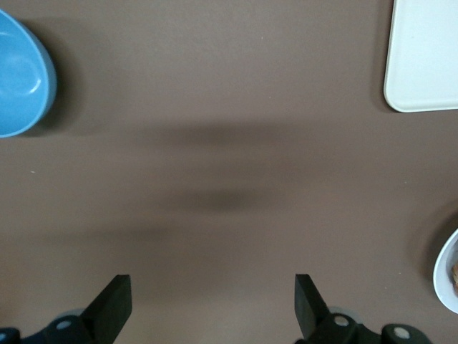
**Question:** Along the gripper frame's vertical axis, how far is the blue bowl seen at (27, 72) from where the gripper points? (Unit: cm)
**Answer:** 16.6 cm up

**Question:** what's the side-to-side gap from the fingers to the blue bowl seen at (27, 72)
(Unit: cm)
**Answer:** 22.3 cm to the left

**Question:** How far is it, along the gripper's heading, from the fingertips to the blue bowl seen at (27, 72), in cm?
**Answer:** about 16.5 cm

